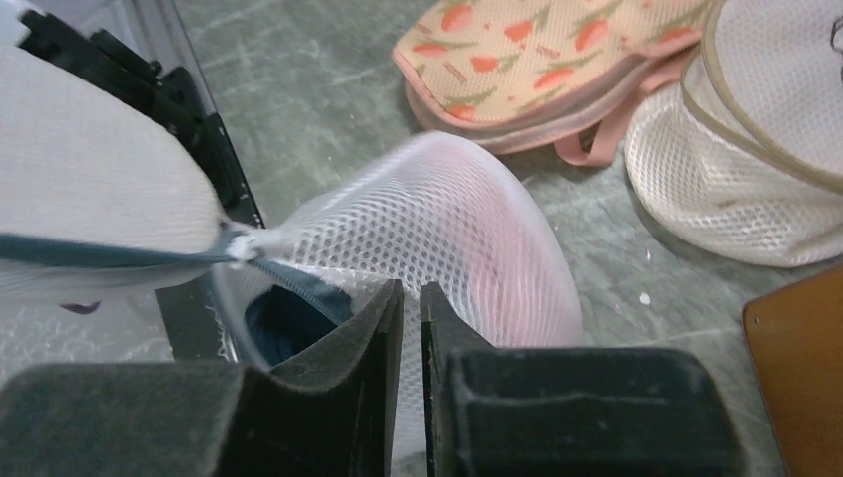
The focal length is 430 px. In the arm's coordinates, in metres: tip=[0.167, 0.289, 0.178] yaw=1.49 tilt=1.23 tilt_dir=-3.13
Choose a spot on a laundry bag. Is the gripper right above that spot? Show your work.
Laundry bag: at (736, 139)
Where the gripper would land: (486, 342)
Error right in the picture ≈ 0.152 m
Error up in the picture ≈ 0.096 m
Picture right, in the arm's axes = (cos(yaw), sin(yaw)) = (cos(1.49), sin(1.49)) = (0.081, 0.997)
Picture up, in the arm's axes = (-sin(yaw), cos(yaw)) = (-0.997, 0.081)
Move = error right · picture right + error up · picture up = 0.152 · (0.081, 0.997) + 0.096 · (-0.997, 0.081) = (-0.083, 0.159) m
New position = tip + move = (0.167, 0.289) + (-0.083, 0.159) = (0.084, 0.448) m
Distance to move = √((-0.083)² + 0.159²) = 0.179 m
Lined up (within 0.02 m)? 0.179 ≥ 0.02, so no
